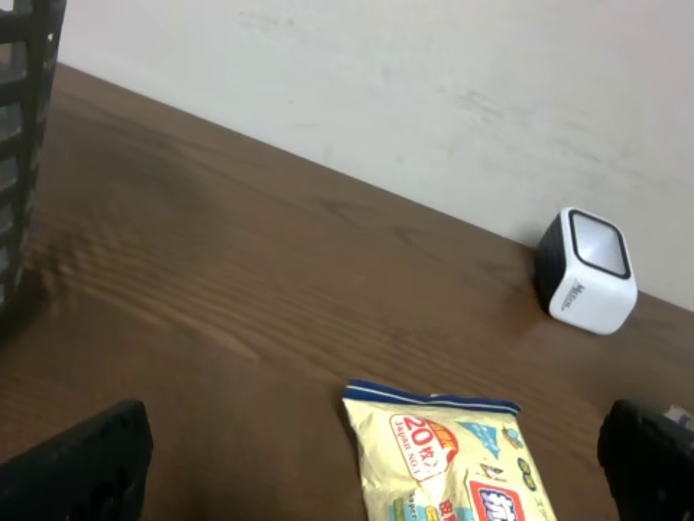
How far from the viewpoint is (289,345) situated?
1.105ft

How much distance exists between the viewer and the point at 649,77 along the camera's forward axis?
506 millimetres

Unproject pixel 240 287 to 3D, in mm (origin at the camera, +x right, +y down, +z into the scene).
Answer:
(-82, 21, 368)

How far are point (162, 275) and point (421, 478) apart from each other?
22.7 centimetres

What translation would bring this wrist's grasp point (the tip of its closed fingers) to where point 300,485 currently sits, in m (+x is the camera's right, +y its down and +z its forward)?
(-0.029, 0.088, 0.160)

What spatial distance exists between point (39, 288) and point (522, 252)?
0.526m

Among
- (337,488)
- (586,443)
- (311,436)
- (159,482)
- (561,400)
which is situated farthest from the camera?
(561,400)

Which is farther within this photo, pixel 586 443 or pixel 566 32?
pixel 566 32

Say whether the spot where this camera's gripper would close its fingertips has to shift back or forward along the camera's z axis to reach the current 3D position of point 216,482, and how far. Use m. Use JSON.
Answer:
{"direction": "forward", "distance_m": 0.147}

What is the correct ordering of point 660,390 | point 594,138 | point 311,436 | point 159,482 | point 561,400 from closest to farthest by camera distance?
1. point 159,482
2. point 311,436
3. point 561,400
4. point 660,390
5. point 594,138

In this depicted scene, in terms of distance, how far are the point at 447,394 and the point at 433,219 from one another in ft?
0.955

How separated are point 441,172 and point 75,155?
15.79 inches

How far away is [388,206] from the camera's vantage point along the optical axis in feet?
1.900

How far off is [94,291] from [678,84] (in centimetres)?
61.3

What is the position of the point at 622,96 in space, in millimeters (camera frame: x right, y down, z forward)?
(316, -188, 520)

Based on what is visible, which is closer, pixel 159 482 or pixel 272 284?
pixel 159 482

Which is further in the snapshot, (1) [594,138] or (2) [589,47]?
(1) [594,138]

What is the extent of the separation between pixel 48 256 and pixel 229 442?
0.182 meters

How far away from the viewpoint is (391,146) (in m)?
0.587

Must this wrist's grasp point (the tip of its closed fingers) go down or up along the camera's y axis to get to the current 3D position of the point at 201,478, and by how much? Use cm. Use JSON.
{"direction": "down", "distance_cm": 7.7}

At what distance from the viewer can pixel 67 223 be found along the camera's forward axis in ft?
1.175

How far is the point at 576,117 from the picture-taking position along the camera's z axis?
0.539m

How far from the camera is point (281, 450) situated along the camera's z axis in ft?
0.881

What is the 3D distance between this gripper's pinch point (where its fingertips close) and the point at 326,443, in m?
0.203

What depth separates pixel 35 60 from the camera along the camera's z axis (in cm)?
17.8

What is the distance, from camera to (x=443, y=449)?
0.259 meters

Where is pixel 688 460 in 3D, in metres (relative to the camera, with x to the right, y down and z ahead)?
(0.050, 0.029, 0.066)
